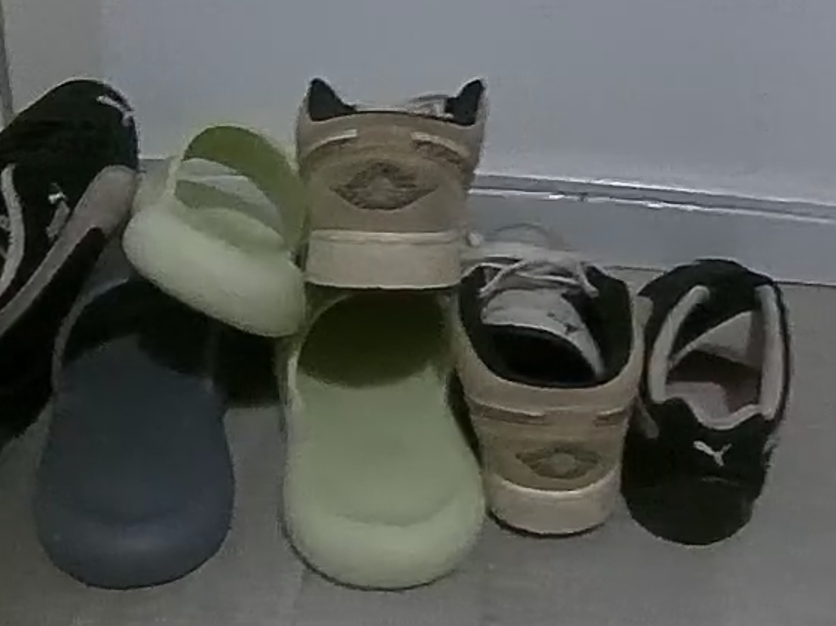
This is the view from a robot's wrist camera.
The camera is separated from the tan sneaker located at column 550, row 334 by 560 mm.
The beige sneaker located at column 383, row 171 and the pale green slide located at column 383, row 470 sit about 147 mm from each other.
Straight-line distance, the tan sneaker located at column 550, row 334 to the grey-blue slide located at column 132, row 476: 219 mm.
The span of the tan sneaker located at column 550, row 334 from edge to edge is 83 mm.
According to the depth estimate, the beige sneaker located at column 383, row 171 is 494 mm from the camera.
